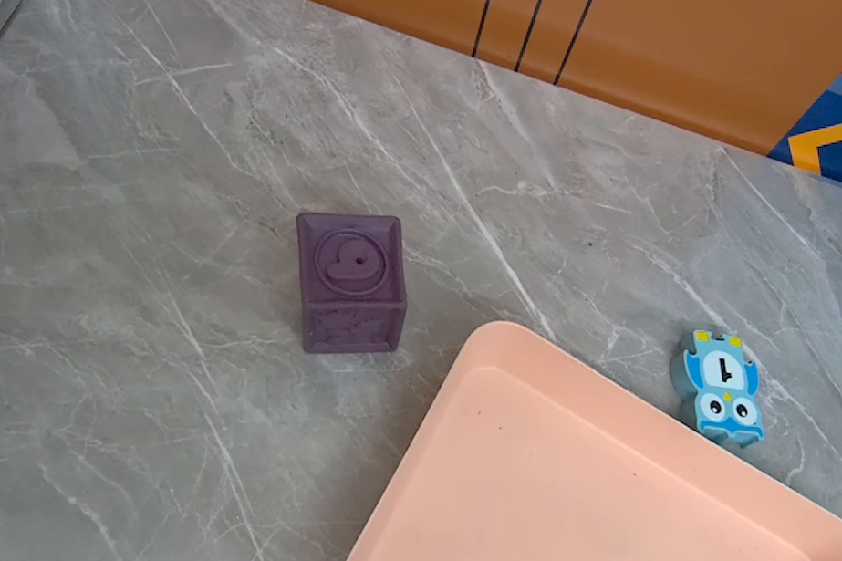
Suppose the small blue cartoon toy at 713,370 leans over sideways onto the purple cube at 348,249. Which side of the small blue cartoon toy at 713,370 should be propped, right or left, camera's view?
left

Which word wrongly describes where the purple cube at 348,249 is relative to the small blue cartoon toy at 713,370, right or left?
right

